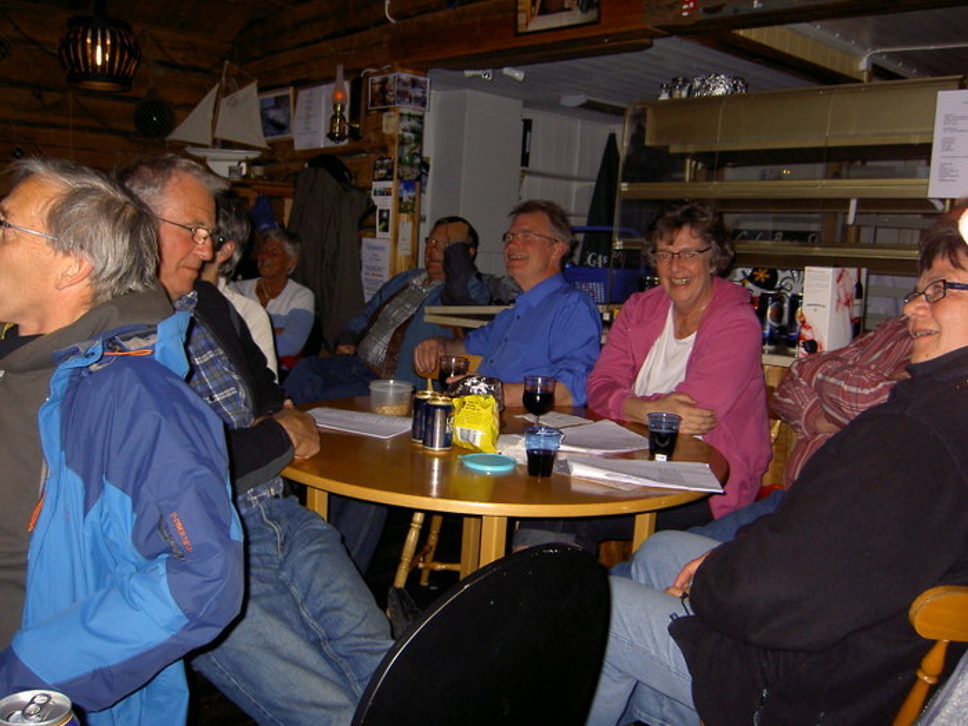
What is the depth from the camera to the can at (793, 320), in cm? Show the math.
Opposite edges: (795, 293), (790, 348)
Physical span across the view ≈ 17.7 cm
Span in pixels = √((795 - 790)² + (348 - 293)²) = 55 px
Focal length ≈ 950 px
Depth = focal length × physical span / span in pixels = 950 × 17.7 / 55 = 305.7 cm
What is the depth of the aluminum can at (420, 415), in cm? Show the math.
Opposite edges: (426, 388), (413, 440)
Physical span across the view ≈ 13.0 cm
Span in pixels = √((426 - 413)² + (440 - 388)²) = 54 px
Depth = focal length × physical span / span in pixels = 950 × 13.0 / 54 = 228.7 cm
